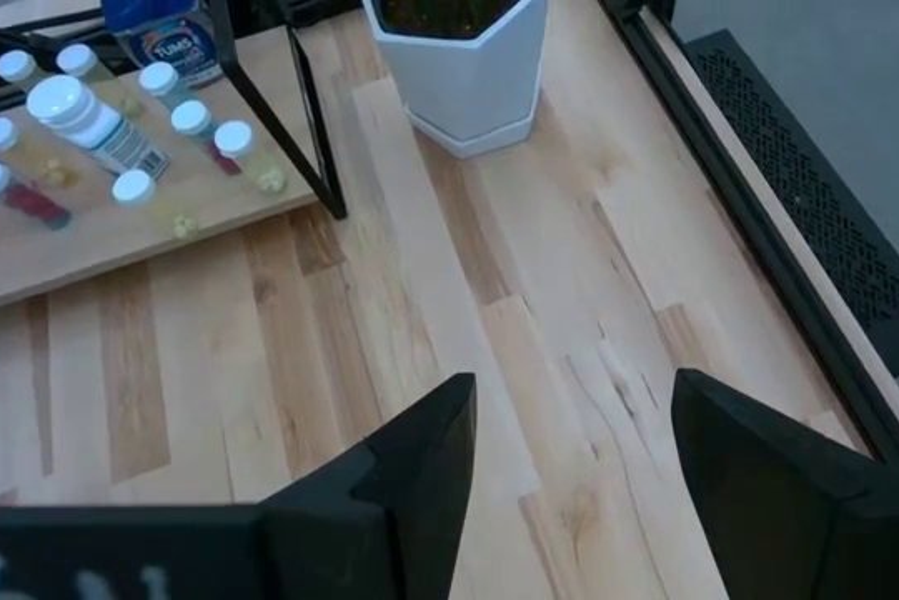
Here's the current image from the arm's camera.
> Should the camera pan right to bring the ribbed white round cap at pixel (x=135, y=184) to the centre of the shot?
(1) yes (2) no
(2) no
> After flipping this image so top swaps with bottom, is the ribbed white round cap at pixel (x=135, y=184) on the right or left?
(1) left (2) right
(1) left
